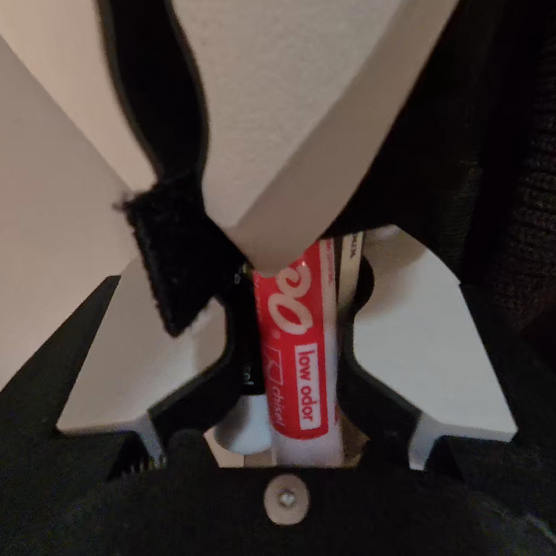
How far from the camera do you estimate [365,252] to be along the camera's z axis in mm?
102

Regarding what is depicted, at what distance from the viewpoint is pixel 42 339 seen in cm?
15.3

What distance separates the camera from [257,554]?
0.049 metres

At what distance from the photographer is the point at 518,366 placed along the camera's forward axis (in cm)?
7.3

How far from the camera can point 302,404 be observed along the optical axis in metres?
0.087

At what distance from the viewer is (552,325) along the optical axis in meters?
0.168

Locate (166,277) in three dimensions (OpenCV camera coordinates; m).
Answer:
(-0.014, -0.001, 0.051)

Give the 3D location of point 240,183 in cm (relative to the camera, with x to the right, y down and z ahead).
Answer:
(-0.4, -1.1, 4.5)

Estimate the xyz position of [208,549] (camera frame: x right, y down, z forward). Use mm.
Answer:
(-8, 31, 50)

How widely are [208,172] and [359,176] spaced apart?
0.018 m

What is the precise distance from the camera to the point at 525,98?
140mm

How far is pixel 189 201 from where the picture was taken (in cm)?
5.0

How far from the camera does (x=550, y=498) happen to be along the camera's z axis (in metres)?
0.056
